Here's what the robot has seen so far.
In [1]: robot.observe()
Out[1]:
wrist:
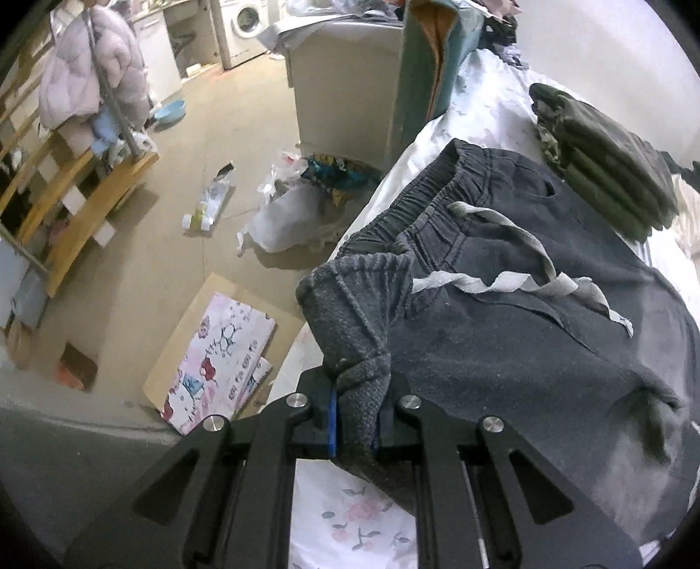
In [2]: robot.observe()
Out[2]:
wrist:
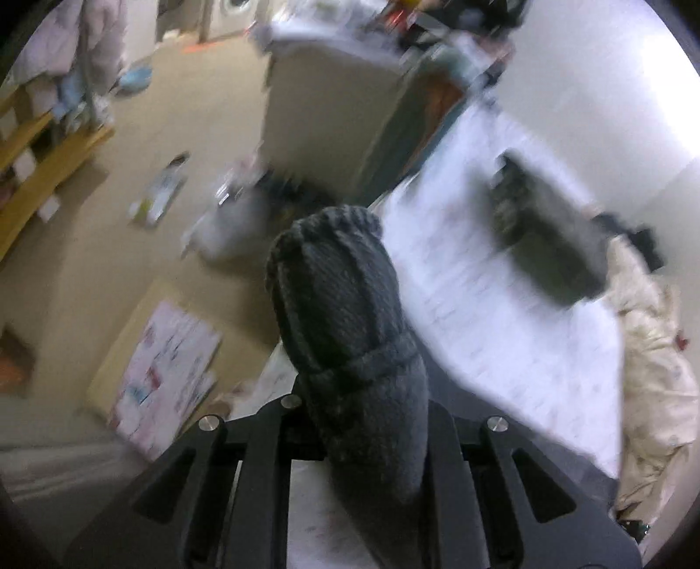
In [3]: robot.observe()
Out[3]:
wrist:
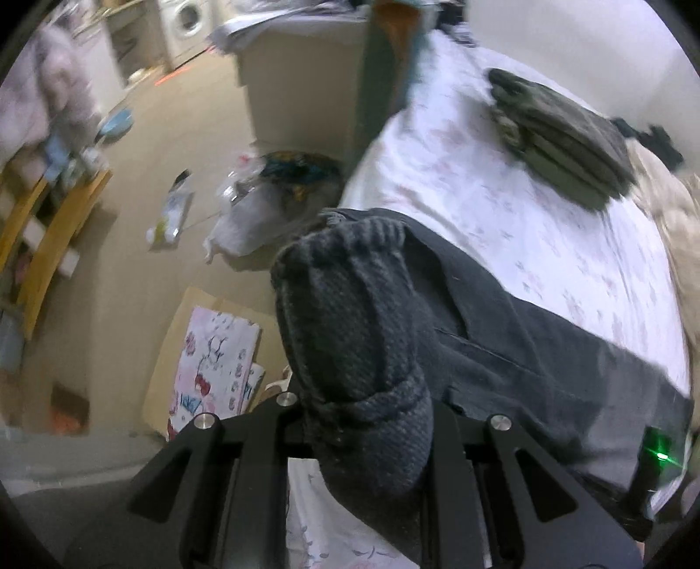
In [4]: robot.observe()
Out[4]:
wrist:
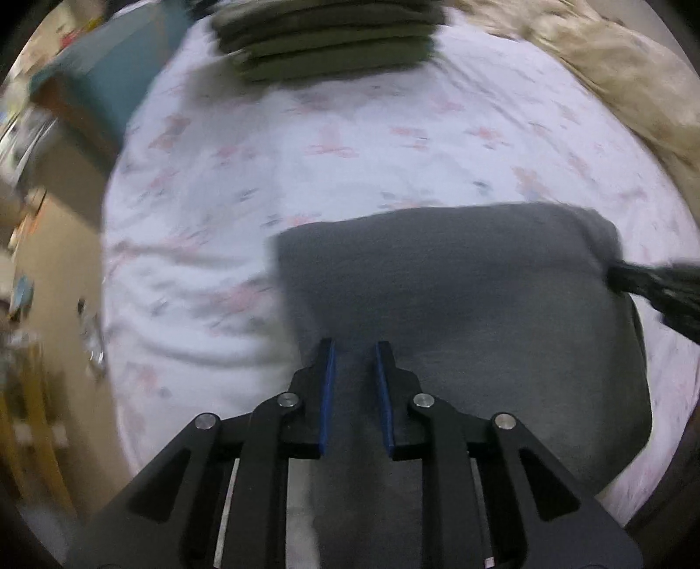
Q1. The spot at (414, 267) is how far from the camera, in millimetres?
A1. 140 mm

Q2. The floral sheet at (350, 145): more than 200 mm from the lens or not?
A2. yes

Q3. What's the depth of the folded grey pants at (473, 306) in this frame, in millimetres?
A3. 143 mm

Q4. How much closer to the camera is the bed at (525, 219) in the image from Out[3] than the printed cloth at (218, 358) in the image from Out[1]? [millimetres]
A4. 169 mm

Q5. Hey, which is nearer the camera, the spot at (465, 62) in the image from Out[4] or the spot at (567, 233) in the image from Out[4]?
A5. the spot at (567, 233) in the image from Out[4]

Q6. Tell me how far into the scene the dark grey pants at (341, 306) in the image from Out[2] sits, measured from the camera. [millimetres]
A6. 64 mm

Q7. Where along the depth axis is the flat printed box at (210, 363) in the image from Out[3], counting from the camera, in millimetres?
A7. 483 mm

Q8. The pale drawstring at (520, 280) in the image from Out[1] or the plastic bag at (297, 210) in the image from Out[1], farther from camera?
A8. the plastic bag

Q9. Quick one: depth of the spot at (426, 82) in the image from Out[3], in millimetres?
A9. 387 mm

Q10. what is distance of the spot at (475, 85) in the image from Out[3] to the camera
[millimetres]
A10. 462 mm

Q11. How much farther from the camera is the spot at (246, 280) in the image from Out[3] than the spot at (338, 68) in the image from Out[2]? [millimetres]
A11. 256 mm

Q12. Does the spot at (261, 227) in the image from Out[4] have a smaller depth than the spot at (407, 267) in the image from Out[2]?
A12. yes

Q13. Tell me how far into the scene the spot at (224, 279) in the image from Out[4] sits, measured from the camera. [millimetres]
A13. 184 mm

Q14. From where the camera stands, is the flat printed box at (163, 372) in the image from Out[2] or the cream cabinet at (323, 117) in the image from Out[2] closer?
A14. the flat printed box

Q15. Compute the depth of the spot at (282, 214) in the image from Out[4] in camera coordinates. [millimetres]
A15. 206 mm

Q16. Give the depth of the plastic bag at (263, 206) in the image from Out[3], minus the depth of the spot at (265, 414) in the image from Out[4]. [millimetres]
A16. 620 mm

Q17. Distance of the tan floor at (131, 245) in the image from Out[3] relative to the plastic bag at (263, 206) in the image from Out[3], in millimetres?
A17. 539 mm

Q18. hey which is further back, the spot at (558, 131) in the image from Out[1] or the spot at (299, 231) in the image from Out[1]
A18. the spot at (299, 231) in the image from Out[1]

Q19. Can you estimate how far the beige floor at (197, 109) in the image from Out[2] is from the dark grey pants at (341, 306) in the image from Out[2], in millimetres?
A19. 1398 mm

